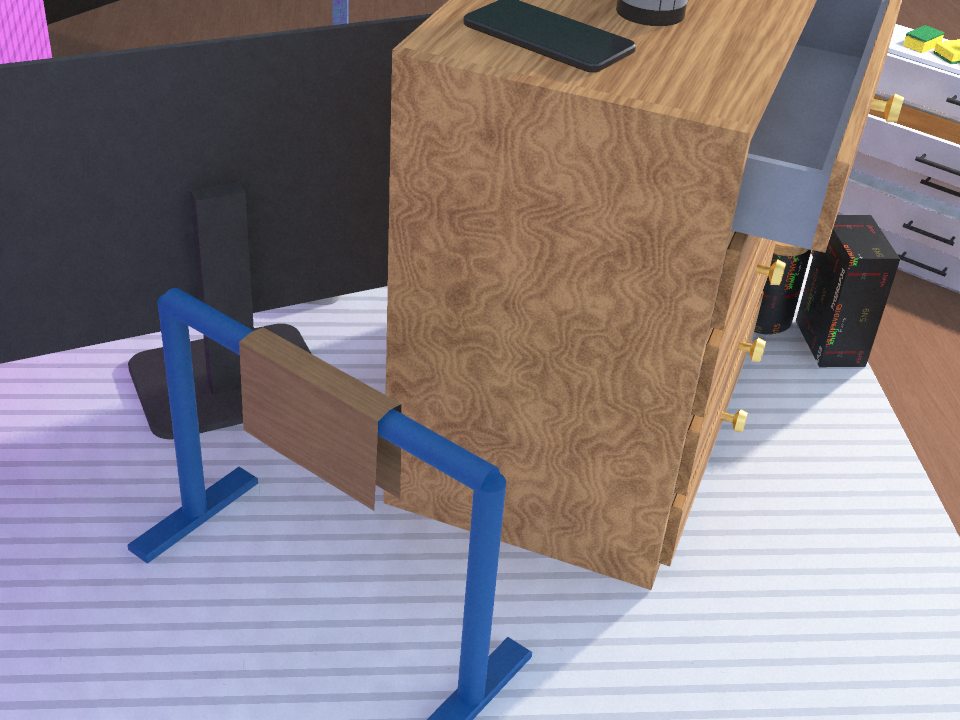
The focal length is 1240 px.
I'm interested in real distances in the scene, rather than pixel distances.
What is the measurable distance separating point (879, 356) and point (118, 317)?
2.07m

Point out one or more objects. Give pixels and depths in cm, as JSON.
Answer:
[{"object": "monitor", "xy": [193, 192], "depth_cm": 134.5}, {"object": "box", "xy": [847, 292], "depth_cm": 155.9}]

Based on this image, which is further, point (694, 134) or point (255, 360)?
point (255, 360)

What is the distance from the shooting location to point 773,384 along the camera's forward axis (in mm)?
1597

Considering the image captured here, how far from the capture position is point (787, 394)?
1582mm

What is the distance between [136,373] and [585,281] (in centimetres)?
66.2

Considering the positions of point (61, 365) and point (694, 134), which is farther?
point (61, 365)

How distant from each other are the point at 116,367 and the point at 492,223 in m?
0.64

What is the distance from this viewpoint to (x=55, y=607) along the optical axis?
1.24 m

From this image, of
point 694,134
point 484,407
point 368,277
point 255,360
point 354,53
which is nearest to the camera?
point 694,134

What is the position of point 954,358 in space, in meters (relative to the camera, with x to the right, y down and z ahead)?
(1.141, -0.004, 2.976)

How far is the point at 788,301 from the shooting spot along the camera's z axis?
1648 millimetres

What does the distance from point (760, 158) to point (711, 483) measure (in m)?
0.53

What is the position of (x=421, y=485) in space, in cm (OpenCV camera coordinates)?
(-6.4, 13.6, 134.3)

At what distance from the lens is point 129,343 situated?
158.1cm

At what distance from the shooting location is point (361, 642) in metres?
1.23

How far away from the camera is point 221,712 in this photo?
115.1 centimetres

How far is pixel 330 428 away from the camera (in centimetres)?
107.8
